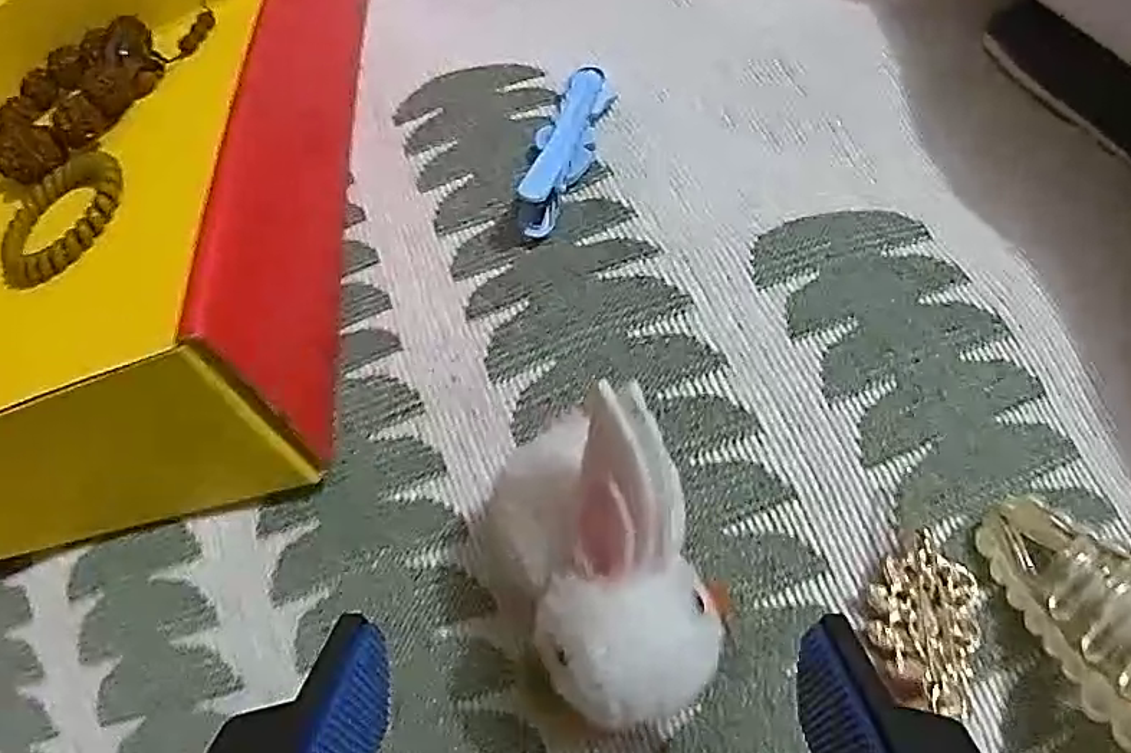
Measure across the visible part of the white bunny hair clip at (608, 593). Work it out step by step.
Real size ≈ 5.4 cm
Edges: (537, 436), (668, 727)
Size in pixels = sqrt((668 - 537)^2 + (727 - 436)^2) = 319 px
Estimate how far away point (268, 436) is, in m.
0.175
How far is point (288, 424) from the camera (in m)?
0.176
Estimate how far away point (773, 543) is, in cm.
17.3
